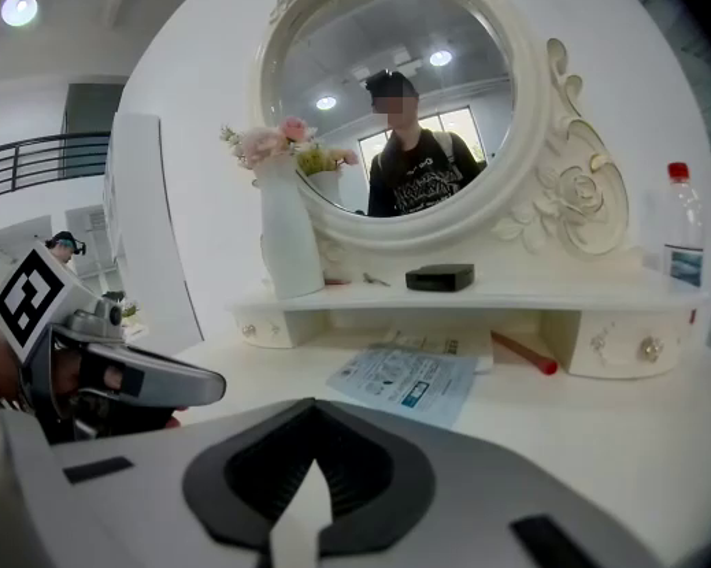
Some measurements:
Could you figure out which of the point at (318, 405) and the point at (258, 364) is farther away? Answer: Seen from the camera, of the point at (318, 405) and the point at (258, 364) the further one is the point at (258, 364).
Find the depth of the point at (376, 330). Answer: The distance between the lens and the point at (376, 330) is 13.9 inches.
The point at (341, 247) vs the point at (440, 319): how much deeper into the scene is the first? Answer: In this image, the point at (341, 247) is behind the point at (440, 319) by roughly 2.3 inches.
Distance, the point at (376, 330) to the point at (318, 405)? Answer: The 3D distance between the point at (376, 330) and the point at (318, 405) comes to 10.6 inches.
